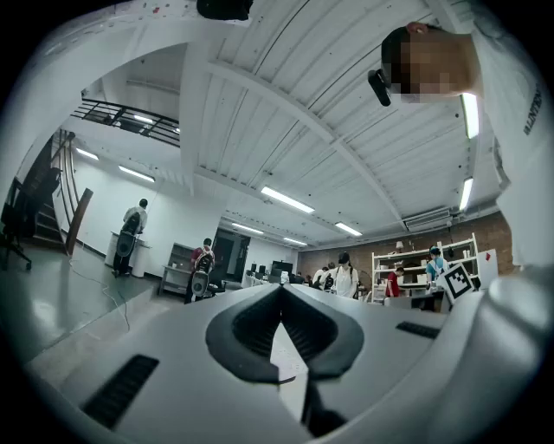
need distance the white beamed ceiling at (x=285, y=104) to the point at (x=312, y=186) approximately 172 cm
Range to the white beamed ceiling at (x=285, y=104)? approximately 112 cm
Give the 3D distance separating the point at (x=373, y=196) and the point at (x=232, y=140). approximately 301 cm
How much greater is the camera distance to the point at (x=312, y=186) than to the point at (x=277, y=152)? approximately 63 cm
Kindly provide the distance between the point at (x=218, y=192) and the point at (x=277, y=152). approximately 220 cm
